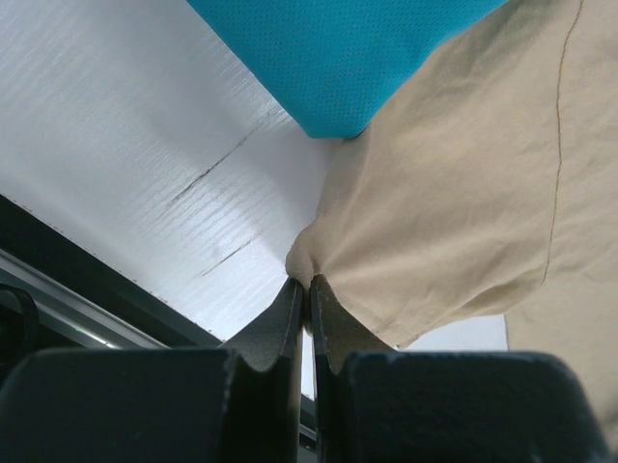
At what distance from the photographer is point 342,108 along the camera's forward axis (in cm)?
15.1

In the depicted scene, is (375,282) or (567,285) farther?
(567,285)

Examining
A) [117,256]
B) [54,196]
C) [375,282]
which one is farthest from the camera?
[375,282]

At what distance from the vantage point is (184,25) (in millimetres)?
138

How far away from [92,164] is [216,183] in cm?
5.1

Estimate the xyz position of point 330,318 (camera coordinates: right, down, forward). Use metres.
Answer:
(0.007, 0.020, 0.096)

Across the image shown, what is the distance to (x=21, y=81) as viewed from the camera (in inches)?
5.36

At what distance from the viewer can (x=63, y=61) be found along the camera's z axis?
13.6cm

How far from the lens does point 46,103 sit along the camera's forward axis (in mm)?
142

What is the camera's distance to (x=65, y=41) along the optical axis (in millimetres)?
133

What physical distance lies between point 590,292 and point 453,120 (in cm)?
19.8

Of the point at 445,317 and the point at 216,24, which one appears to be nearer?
the point at 216,24

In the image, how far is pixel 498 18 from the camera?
0.162 m

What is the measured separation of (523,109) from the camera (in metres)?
0.189

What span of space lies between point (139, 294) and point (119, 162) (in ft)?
0.245

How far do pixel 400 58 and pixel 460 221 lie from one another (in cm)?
10.0

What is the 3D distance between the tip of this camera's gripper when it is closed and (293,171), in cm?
5.8

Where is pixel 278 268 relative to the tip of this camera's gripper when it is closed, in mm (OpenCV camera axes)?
(-12, -2, 59)

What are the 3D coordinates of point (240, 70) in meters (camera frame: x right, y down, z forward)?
(-0.025, -0.068, 0.151)

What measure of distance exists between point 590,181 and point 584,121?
42 millimetres

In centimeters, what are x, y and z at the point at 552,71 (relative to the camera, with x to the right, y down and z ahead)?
(12.4, -8.4, 18.2)

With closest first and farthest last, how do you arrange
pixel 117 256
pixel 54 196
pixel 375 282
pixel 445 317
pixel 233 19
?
pixel 233 19 < pixel 54 196 < pixel 117 256 < pixel 375 282 < pixel 445 317

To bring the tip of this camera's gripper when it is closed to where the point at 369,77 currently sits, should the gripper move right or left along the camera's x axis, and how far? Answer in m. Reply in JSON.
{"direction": "right", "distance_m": 0.027}

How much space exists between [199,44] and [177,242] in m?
0.090

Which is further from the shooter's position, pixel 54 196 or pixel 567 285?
pixel 567 285

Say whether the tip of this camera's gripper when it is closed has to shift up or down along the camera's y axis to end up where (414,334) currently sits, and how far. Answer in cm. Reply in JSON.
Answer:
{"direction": "down", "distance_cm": 4.4}

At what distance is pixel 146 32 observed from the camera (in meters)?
0.137
